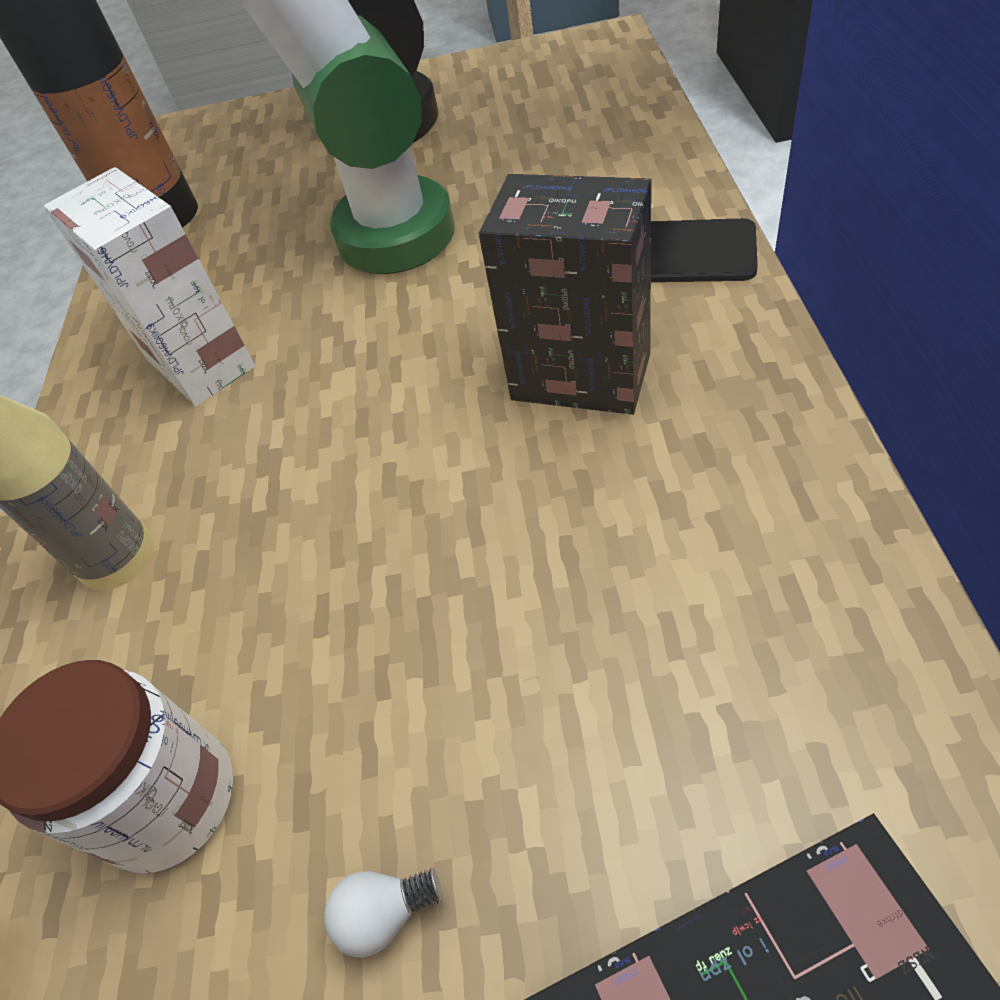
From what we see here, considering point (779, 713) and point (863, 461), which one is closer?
point (779, 713)

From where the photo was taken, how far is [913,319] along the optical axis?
35.51 inches

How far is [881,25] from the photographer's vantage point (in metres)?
0.854

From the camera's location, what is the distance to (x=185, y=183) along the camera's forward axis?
830 millimetres

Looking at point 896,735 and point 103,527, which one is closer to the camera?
point 896,735

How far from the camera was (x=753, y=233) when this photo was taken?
679 mm

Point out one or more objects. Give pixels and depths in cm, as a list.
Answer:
- box (153, 282): 58.0 cm

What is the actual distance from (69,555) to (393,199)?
39.6cm

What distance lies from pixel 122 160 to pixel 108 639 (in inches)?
19.10

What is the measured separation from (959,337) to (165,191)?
0.823 m

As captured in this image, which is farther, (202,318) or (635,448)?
(202,318)

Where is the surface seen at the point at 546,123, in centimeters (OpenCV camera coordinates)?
(5.0, -40.4, 85.3)

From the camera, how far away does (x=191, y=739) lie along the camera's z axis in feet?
1.369

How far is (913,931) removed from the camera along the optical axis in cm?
31.5

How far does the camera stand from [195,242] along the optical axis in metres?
0.813

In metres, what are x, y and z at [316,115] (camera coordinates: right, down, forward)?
(-0.141, -0.295, 0.611)

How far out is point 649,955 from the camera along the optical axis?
32.3 centimetres

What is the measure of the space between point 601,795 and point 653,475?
22.1 cm
